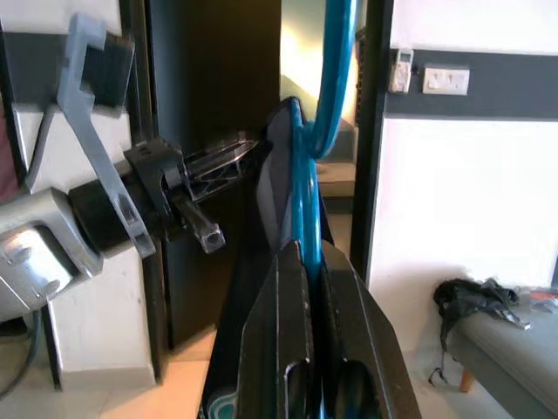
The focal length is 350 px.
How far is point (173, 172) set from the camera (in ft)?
0.725

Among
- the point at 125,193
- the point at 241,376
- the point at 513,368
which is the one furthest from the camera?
the point at 513,368

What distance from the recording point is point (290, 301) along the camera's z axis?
0.239ft

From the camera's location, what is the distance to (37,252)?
19.2 centimetres

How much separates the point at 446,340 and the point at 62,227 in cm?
123.8

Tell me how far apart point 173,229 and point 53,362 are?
1.216 m

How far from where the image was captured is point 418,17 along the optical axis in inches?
41.23

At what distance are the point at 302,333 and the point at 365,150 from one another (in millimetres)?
1145

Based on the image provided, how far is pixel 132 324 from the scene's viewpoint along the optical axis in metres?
1.122

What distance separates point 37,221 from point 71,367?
1207mm

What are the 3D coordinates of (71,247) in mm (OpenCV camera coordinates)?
(-119, 25, 202)

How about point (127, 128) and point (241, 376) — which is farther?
point (127, 128)

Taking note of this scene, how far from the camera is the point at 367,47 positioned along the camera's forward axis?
1.086 m

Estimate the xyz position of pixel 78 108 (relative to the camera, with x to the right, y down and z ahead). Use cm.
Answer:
(-9.6, -4.6, 17.0)

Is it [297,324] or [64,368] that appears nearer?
[297,324]

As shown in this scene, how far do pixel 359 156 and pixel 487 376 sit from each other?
76.5cm

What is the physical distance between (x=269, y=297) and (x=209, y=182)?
0.173m

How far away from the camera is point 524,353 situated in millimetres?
935

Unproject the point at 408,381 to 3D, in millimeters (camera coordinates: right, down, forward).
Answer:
(23, 31, 62)

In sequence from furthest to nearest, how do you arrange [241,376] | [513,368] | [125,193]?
[513,368], [125,193], [241,376]

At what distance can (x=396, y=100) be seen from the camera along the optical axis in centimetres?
108.6

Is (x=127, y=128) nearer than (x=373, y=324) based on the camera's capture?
No

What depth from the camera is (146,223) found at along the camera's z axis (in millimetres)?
214
